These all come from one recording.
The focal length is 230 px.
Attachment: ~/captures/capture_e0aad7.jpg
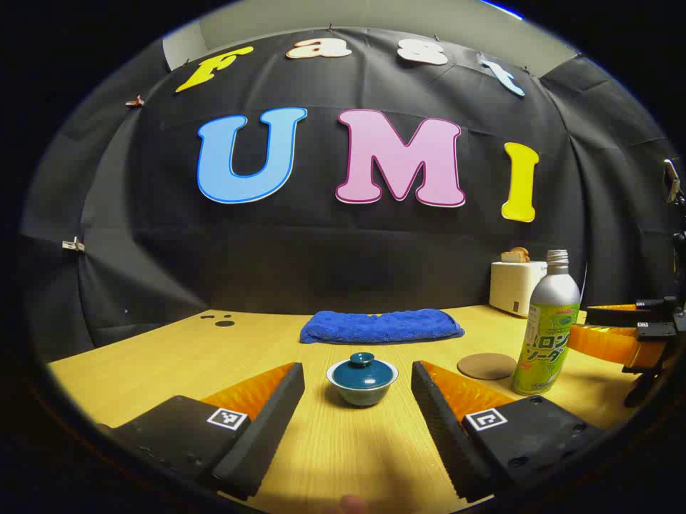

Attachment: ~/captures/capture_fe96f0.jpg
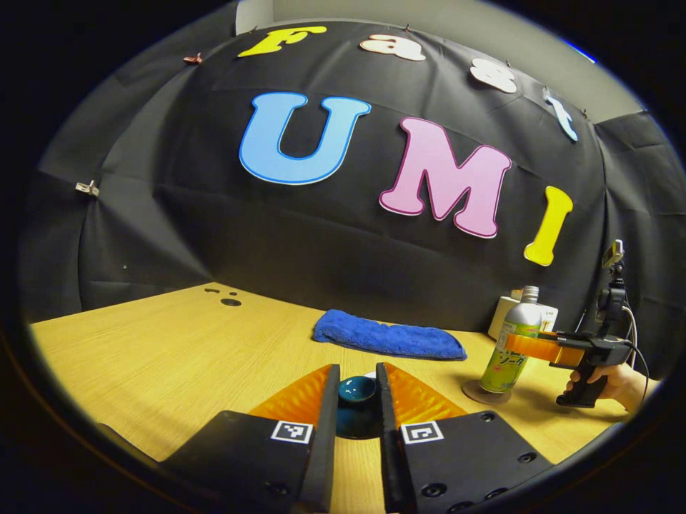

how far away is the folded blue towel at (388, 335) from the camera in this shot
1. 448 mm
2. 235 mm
1. 448 mm

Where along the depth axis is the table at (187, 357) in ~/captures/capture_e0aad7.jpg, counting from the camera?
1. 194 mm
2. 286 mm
2. 286 mm

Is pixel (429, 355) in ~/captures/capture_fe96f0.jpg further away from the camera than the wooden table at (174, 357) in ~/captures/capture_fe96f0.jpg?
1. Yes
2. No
1. Yes

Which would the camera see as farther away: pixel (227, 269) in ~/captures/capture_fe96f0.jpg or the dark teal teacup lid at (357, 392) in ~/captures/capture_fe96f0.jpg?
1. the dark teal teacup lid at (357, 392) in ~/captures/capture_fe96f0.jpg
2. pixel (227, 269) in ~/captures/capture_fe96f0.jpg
2. pixel (227, 269) in ~/captures/capture_fe96f0.jpg

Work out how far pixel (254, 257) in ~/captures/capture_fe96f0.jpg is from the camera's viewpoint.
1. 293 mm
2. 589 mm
2. 589 mm

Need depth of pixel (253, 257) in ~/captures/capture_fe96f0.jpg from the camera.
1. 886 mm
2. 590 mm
2. 590 mm

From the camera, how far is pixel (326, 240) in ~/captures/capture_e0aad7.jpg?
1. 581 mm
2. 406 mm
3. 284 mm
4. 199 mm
1. 581 mm

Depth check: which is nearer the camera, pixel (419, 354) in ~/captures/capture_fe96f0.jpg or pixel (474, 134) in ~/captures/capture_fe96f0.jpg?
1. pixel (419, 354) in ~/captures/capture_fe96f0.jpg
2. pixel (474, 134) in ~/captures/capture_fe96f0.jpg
1. pixel (419, 354) in ~/captures/capture_fe96f0.jpg

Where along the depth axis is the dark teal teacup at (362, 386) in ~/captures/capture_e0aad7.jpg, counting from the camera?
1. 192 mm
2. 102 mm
1. 192 mm

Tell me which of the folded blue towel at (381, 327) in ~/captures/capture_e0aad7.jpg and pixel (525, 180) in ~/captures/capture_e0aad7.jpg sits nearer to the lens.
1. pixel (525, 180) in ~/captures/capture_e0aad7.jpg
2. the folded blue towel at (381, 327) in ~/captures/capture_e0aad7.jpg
2. the folded blue towel at (381, 327) in ~/captures/capture_e0aad7.jpg

